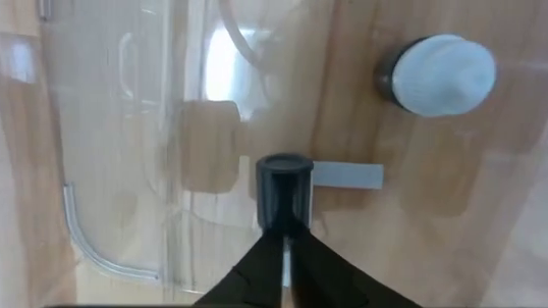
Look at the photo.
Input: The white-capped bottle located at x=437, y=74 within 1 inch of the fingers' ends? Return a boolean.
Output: False
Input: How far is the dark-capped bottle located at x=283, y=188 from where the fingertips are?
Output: About 0.8 inches
